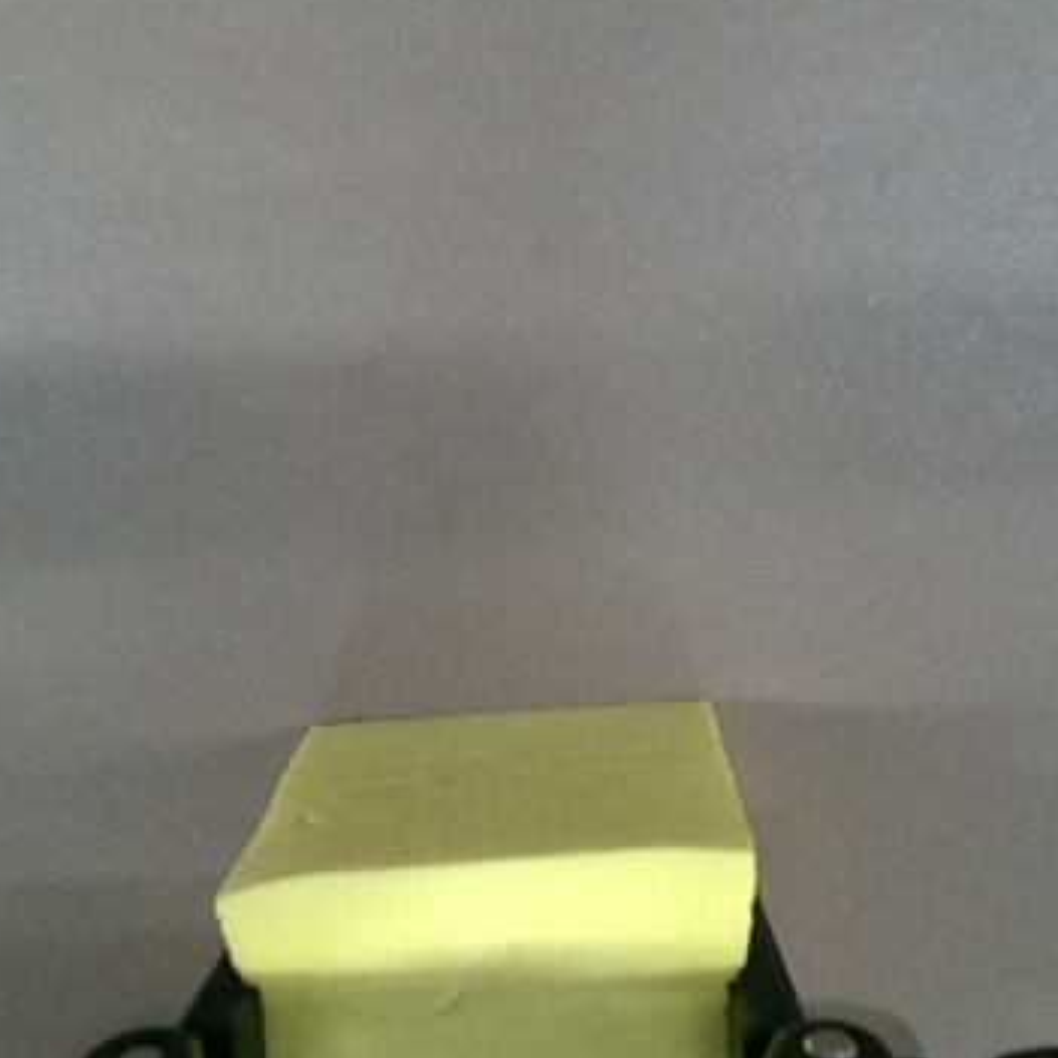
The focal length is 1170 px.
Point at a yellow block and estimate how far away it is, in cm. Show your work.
Location: (489, 914)
Opposite edges: (239, 967), (736, 967)
Apparent size = 736 - 239 = 497 px
Physical size ≈ 5.5 cm
Distance from the camera = focal length × physical size / apparent size = 1170 × 5.5 / 497 = 12.9 cm
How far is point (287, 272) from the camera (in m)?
0.172
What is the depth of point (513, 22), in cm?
16.7
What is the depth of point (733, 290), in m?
0.173
